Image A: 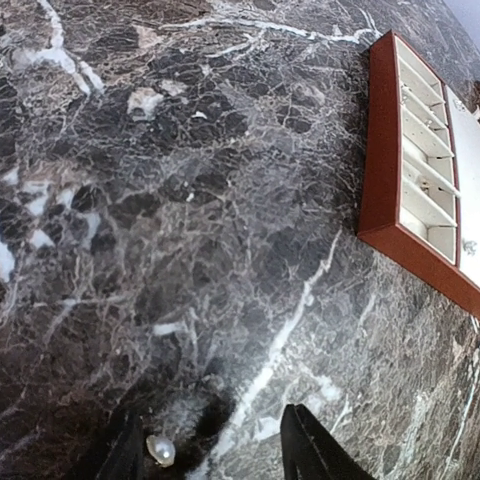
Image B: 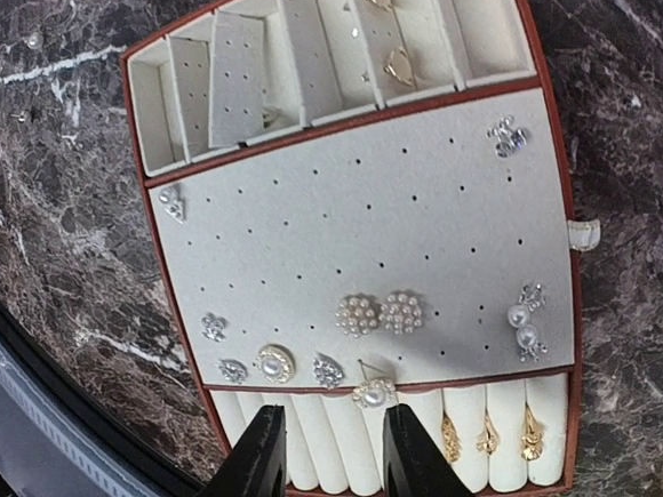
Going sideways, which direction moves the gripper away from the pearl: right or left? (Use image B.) left
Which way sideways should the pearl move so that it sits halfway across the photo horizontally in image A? right
